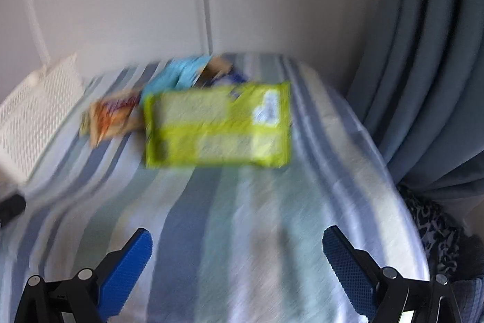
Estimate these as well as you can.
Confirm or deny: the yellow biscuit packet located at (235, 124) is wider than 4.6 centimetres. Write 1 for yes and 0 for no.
1
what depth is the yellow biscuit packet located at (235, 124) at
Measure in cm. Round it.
17 centimetres.
